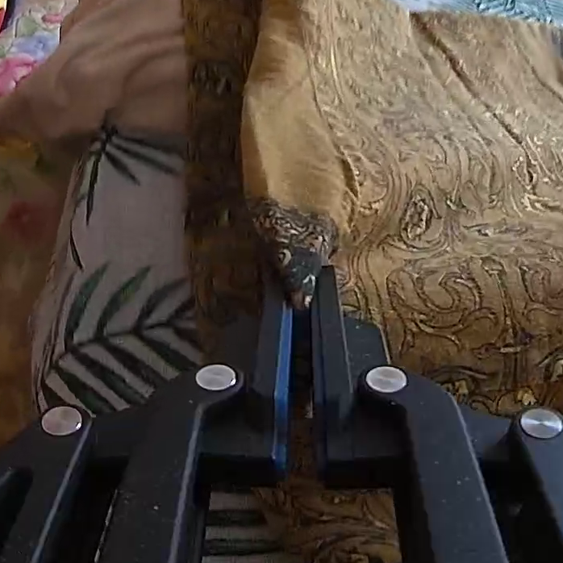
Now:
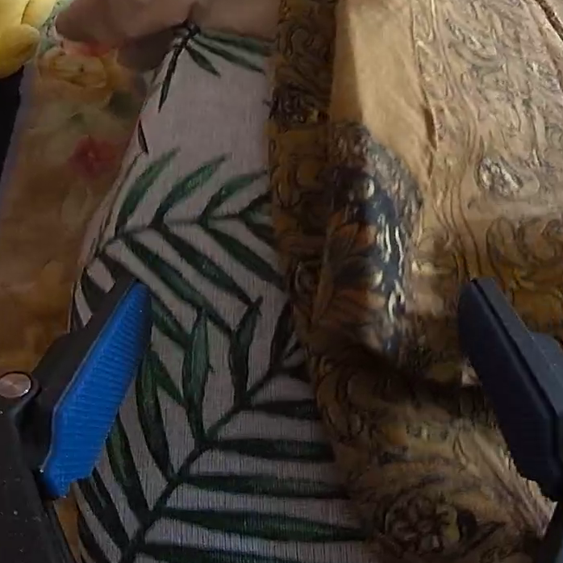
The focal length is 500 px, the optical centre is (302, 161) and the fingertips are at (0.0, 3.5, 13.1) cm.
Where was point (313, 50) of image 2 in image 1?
[219, 152]
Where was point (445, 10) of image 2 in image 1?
[348, 75]
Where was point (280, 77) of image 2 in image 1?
[191, 186]
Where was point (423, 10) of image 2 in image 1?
[325, 80]
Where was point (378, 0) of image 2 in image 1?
[278, 78]
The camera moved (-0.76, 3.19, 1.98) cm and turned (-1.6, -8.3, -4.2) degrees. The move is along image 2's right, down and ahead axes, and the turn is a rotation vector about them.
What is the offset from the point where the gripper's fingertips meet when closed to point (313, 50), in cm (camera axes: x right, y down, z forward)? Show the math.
Same point in image 1: (219, 152)
Lens distortion: small
Corrected for the turn = (219, 152) rotated by (1.6, 8.3, 4.2) degrees = (293, 135)
Disparity in y = 135 − 50 = 85 px
Pixels from centre = 135 − 161 = -26 px
Depth = (focal length × move down − pixels from centre × move ahead) ÷ disparity = (500 × 3.19 − (-26) × 1.98) ÷ 85 = (1595 − (-51.48)) ÷ 85 = 1646.48 ÷ 85 = 19.4 cm
Right of the camera = (x − centre x) × depth ÷ focal length = (313 − 302) × 19.4 ÷ 500 = 0.4 cm
Down from the camera = (y − centre y) × depth ÷ focal length = (50 − 161) × 19.4 ÷ 500 = -4.3 cm
From the fingertips = (right, down, depth) − fingertips = (0.4, -4.3, 19.4) − (0.0, 3.5, 13.1) = (0.4, -7.8, 6.3) cm
Is that point where the fingertips would close? no
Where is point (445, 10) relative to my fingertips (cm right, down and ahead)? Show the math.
Same point in image 1: (348, 75)
Lens distortion: too large to triangulate
Depth ≈ 20.1 cm
Right of the camera ≈ 6.1 cm
Down from the camera ≈ -6.5 cm
From the fingertips = (right, down, depth) − fingertips = (6.1, -6.5, 20.1) − (0.0, 3.5, 13.1) = (6.1, -10.0, 7.0) cm
Is that point where the fingertips would close? no
